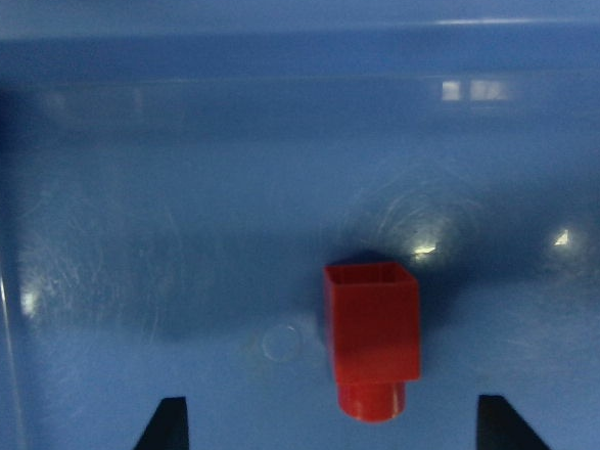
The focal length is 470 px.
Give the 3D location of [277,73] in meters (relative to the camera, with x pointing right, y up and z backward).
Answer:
(-0.009, 0.059, -0.183)

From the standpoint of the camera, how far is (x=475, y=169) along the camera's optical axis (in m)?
0.196

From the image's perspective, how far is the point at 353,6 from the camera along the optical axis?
0.149 meters

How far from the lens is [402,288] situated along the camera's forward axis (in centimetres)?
16.9

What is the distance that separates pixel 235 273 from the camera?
0.645ft

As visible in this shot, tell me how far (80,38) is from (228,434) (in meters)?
0.165

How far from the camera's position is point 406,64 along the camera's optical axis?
0.181 metres

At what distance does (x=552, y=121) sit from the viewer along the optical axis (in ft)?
0.639

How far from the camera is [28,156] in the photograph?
18.6 cm

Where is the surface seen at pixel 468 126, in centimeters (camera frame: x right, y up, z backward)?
(6.9, 4.0, -19.3)

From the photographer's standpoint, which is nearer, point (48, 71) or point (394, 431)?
point (48, 71)

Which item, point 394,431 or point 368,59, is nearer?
point 368,59

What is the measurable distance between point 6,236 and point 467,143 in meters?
0.190

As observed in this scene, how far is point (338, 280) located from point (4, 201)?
137 mm

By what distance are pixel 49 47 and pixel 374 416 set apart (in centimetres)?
17.4

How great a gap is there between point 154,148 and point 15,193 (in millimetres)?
58

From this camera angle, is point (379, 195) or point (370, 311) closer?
point (370, 311)

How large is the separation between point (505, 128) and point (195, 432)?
0.603ft

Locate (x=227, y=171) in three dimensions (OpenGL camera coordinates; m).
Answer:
(-0.029, 0.022, -0.191)

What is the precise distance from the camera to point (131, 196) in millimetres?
190

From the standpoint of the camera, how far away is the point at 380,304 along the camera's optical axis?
170 millimetres
